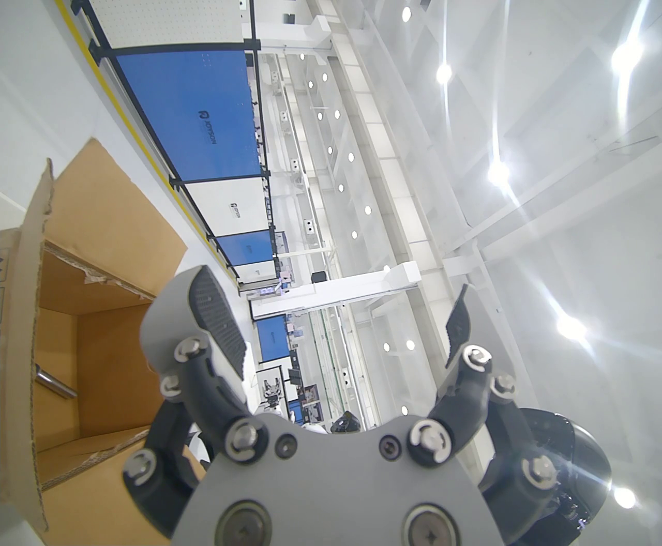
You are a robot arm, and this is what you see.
Looking at the spot at pixel (215, 200) and the spot at pixel (272, 86), what sits nearer the lens is the spot at pixel (215, 200).
Looking at the spot at pixel (159, 164) and the spot at pixel (315, 45), what sits nearer the lens is the spot at pixel (159, 164).
Looking at the spot at pixel (481, 264) and the spot at pixel (136, 357), what sits nearer the lens is the spot at pixel (136, 357).
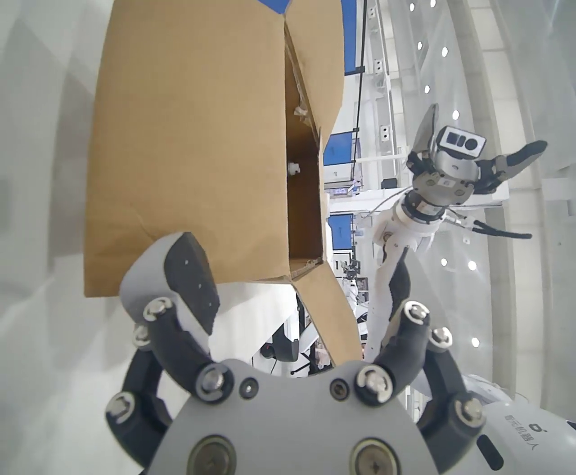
Looking at the spot at pixel (175, 136) and the spot at pixel (62, 346), what sits nearer the lens is the spot at pixel (175, 136).
Looking at the spot at pixel (258, 118) and the spot at pixel (464, 313), what sits nearer the lens is the spot at pixel (258, 118).
Looking at the spot at pixel (327, 317) and the spot at pixel (441, 388), what sits nearer the lens is the spot at pixel (441, 388).
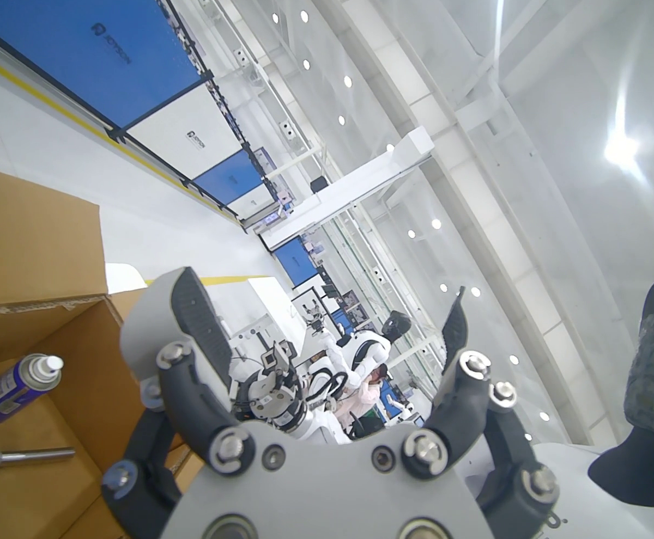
Looking at the spot at pixel (536, 210) and the spot at pixel (177, 245), what sits nearer the lens is the spot at pixel (177, 245).
Looking at the spot at pixel (582, 194) and the spot at pixel (106, 120), what sits nearer the lens is the spot at pixel (106, 120).
Looking at the spot at pixel (194, 78) and the spot at pixel (450, 178), what sits nearer the lens is the spot at pixel (194, 78).
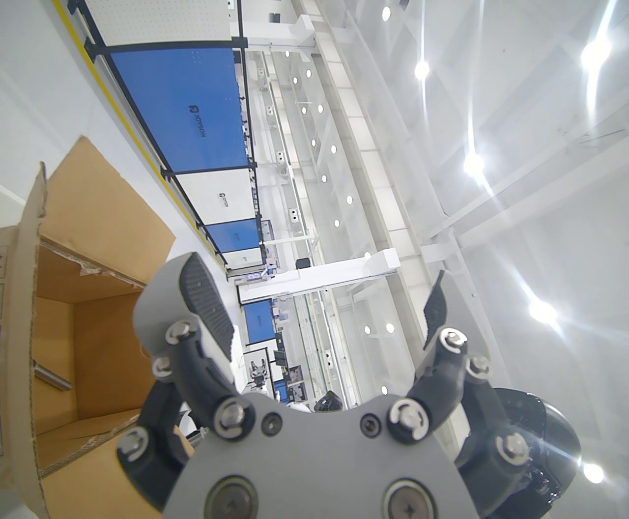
Looking at the spot at pixel (343, 143) and the spot at pixel (95, 230), what sits nearer the lens is the spot at pixel (95, 230).
Looking at the spot at pixel (387, 112) and the spot at pixel (142, 161), what sits nearer the lens is the spot at pixel (142, 161).
Looking at the spot at pixel (506, 102) and the spot at pixel (426, 71), what sits nearer the lens is the spot at pixel (506, 102).
